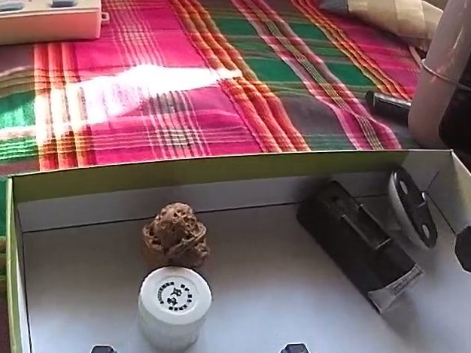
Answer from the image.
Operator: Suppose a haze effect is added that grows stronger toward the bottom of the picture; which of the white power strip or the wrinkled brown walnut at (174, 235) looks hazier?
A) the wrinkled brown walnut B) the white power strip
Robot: A
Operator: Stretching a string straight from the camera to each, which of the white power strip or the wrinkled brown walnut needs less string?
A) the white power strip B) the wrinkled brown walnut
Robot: B
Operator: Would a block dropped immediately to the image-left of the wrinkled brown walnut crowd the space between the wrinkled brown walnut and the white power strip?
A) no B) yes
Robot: B
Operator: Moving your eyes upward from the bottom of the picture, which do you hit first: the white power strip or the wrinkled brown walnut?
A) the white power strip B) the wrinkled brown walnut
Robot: B
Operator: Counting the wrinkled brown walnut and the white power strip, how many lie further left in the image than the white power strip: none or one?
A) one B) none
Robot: B
